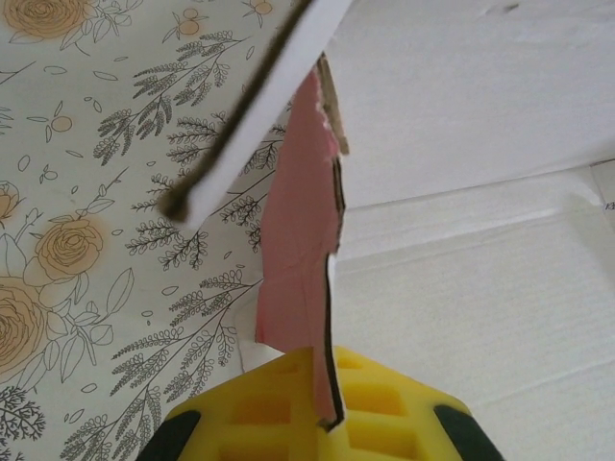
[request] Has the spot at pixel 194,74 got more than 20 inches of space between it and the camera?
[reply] no
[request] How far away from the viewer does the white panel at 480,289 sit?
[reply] approximately 7.3 inches
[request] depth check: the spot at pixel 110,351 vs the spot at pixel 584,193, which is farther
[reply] the spot at pixel 584,193
